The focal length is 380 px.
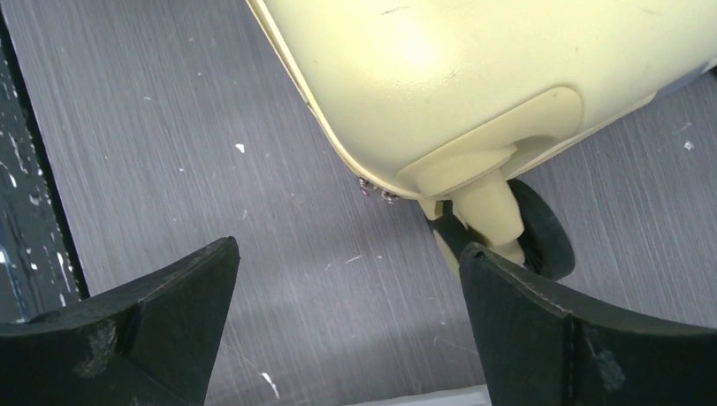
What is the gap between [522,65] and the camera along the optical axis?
0.133 metres

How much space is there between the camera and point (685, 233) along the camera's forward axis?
0.355m

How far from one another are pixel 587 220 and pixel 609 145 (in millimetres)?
73

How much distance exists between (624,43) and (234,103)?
12.58 inches

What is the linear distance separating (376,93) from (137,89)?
0.331 metres

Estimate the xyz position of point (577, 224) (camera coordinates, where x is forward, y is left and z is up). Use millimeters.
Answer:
(359, -206, -20)

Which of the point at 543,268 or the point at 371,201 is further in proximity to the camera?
the point at 371,201

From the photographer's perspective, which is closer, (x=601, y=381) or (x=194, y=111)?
(x=601, y=381)

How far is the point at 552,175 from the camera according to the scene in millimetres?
358

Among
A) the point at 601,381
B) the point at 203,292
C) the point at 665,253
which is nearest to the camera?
the point at 601,381

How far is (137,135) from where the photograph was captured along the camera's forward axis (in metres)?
0.373

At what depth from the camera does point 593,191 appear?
0.358 meters

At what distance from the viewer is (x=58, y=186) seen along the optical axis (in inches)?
14.80

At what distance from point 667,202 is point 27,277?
62.7 cm

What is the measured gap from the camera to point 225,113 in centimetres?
36.9

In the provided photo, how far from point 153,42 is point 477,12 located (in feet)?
1.156

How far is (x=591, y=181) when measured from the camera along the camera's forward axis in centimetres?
35.8

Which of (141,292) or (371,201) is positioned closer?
(141,292)

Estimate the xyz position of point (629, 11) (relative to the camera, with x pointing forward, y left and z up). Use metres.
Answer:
(0.132, -0.094, 0.066)

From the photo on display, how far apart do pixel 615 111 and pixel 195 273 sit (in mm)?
175

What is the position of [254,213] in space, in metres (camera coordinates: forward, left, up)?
(0.370, 0.101, -0.010)

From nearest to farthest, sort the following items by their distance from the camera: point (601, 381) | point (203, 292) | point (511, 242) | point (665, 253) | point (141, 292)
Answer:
1. point (601, 381)
2. point (141, 292)
3. point (203, 292)
4. point (511, 242)
5. point (665, 253)

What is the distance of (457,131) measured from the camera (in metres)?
0.139
